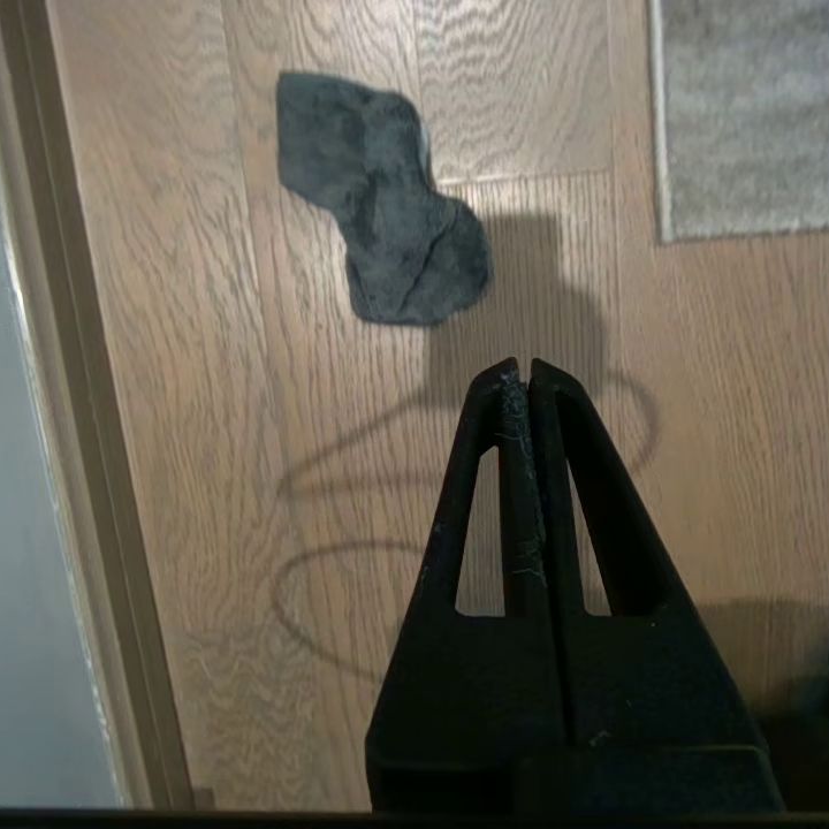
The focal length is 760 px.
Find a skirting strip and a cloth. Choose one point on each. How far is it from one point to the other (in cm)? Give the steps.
Skirting strip: at (68, 403), depth ~ 49.3 cm
Cloth: at (383, 208), depth ~ 45.3 cm
Gap across the image ~ 24.2 cm
Depth gap = 49.3 - 45.3 = 4.0 cm
Straight-line distance = sqrt(gap across the image**2 + depth gap**2) = sqrt(24.2**2 + 4.0**2) = 24.5 cm
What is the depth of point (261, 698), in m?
0.613
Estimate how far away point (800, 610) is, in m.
0.591
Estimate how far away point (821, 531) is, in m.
0.576
